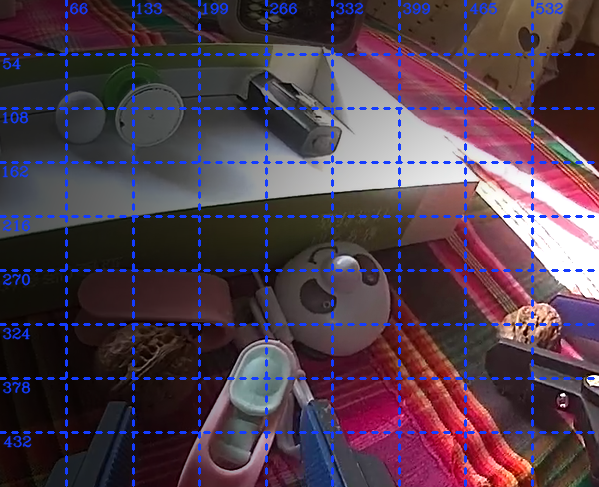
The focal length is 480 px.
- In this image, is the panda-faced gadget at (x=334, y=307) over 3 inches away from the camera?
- Yes
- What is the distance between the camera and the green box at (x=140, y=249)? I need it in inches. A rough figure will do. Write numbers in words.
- Six inches
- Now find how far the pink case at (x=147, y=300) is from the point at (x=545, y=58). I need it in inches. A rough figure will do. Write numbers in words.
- Thirty-nine inches
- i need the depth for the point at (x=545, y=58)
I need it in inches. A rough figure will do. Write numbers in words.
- Thirty-three inches
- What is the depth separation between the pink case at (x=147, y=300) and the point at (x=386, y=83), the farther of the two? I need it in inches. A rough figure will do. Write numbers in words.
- Ten inches
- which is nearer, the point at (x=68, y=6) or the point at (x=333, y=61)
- The point at (x=333, y=61)
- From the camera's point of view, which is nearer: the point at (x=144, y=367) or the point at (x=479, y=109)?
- The point at (x=144, y=367)
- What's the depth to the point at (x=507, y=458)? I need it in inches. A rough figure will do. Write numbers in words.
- Six inches
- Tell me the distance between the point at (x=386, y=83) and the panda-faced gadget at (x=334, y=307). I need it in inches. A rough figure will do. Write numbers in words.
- Eleven inches
